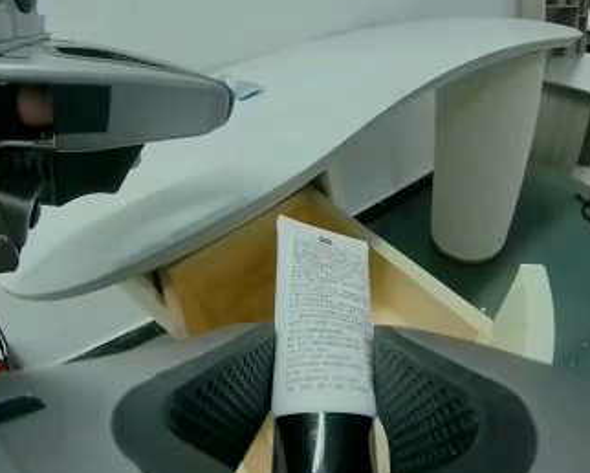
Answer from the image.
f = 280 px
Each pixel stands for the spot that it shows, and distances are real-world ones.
<question>How far is the spot at (x=385, y=235) to the spot at (x=136, y=354)?</question>
<answer>109.3 cm.</answer>
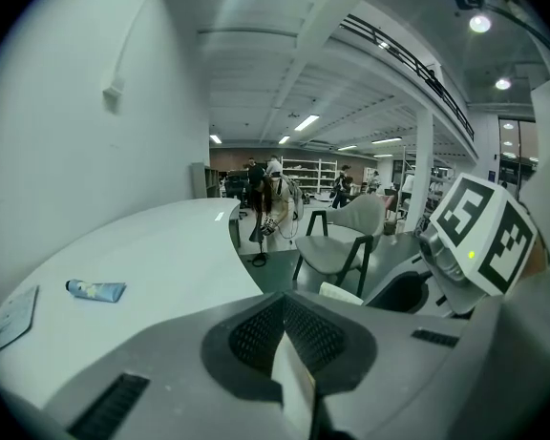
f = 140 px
<question>How far is the spot at (x=398, y=219) to the spot at (x=158, y=188)?</question>
<answer>405.8 cm.</answer>
